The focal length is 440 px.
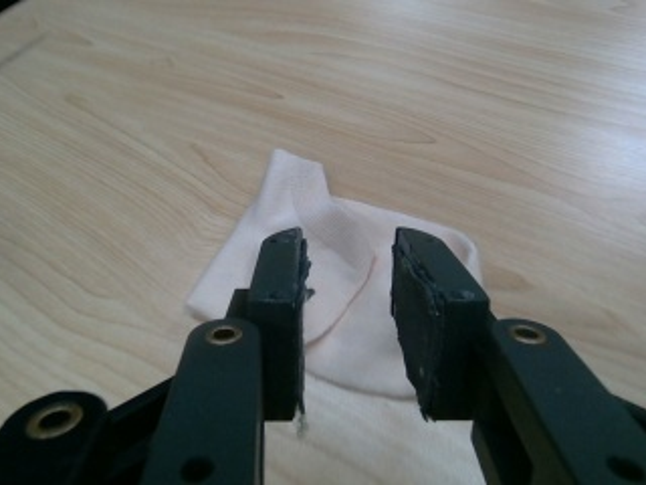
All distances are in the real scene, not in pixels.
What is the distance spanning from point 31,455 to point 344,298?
0.135m

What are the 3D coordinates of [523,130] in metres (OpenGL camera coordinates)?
(0.105, 0.059, -0.231)

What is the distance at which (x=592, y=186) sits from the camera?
206 mm

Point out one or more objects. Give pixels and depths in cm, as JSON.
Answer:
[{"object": "folded pink sock", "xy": [332, 273], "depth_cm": 18.2}]

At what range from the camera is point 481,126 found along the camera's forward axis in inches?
9.30

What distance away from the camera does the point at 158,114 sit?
274 millimetres

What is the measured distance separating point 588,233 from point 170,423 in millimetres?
195

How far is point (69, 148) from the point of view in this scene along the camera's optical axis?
265 millimetres

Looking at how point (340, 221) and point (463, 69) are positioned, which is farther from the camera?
point (463, 69)

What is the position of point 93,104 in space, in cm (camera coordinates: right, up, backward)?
(-15.3, 9.2, -28.8)

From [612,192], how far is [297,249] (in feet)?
0.586

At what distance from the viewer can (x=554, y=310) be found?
0.174 m

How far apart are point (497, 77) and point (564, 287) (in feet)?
0.455

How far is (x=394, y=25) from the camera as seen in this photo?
0.300m

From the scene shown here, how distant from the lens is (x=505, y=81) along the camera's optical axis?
25.4cm

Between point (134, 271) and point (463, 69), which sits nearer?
point (134, 271)

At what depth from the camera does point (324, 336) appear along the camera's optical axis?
17.3 cm

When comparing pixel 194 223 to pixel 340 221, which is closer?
pixel 340 221
